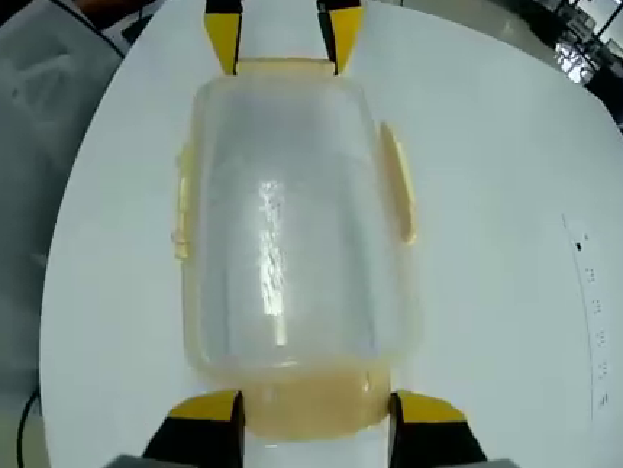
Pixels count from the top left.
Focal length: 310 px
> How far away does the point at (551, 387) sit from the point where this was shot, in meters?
0.207 meters
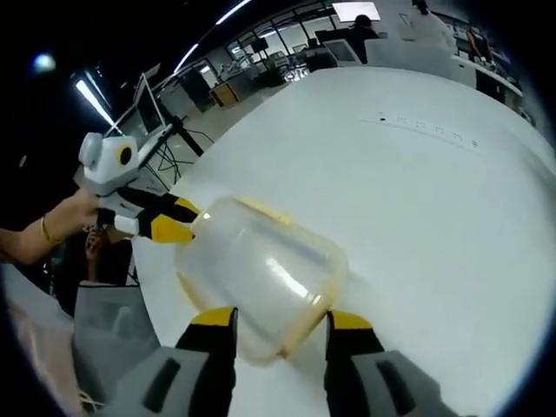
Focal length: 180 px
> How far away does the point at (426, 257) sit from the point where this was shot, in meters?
0.144 meters
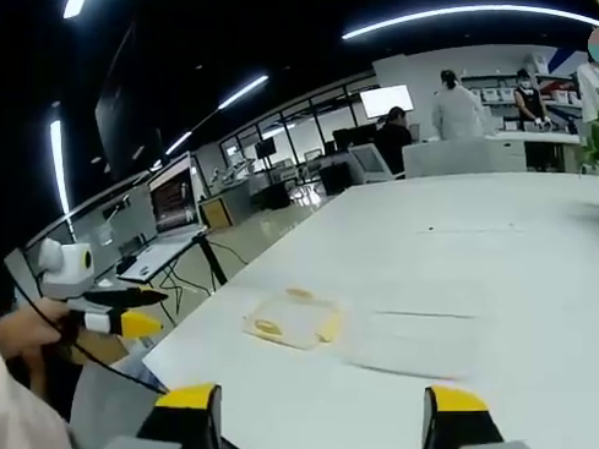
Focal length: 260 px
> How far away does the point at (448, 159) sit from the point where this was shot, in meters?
1.022 meters
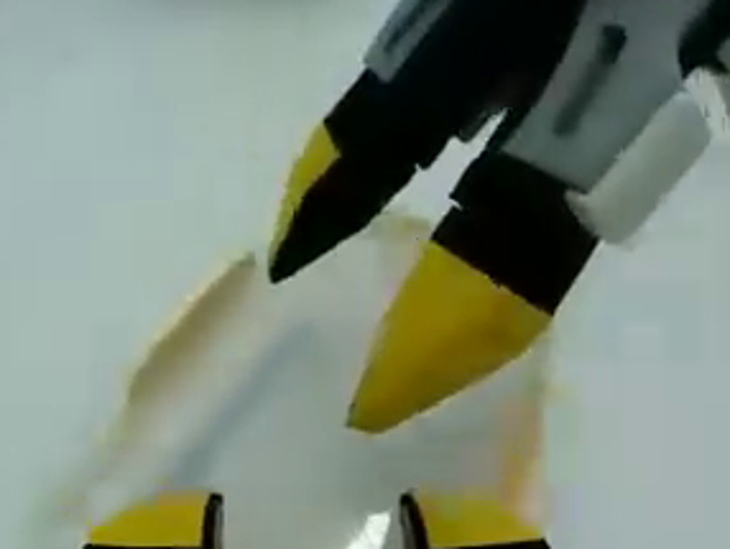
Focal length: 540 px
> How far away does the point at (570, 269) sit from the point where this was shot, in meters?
0.101 meters
